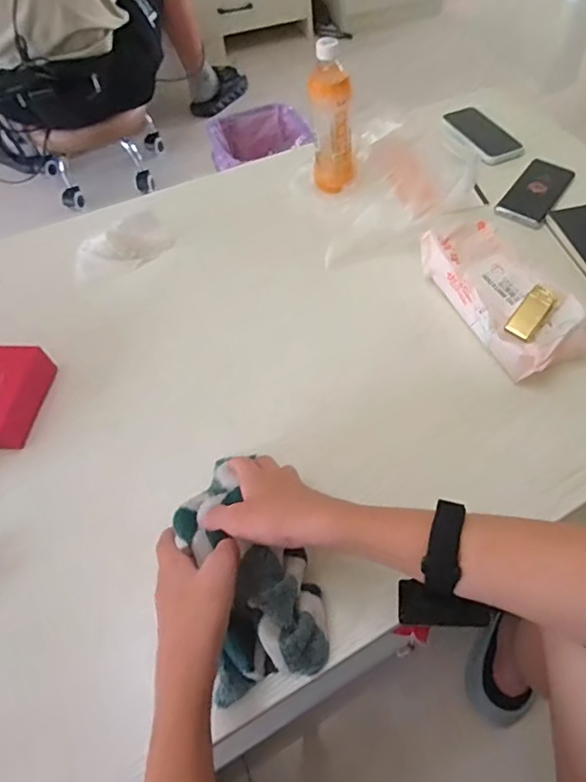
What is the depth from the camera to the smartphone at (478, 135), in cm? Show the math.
Opposite edges: (454, 110), (511, 160)
Real size across the view ≈ 13.1 cm
Size in the image = √((511 − 454)² + (160 − 110)²) = 76 px
Focal length ≈ 520 px
Distance = focal length × real size / size in the image = 520 × 13.1 / 76 = 89.6 cm
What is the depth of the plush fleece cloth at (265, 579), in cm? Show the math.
Opposite edges: (223, 459), (273, 674)
Real size across the view ≈ 20.4 cm
Size in the image = √((273 − 223)² + (674 − 459)²) = 221 px
Distance = focal length × real size / size in the image = 520 × 20.4 / 221 = 48.0 cm
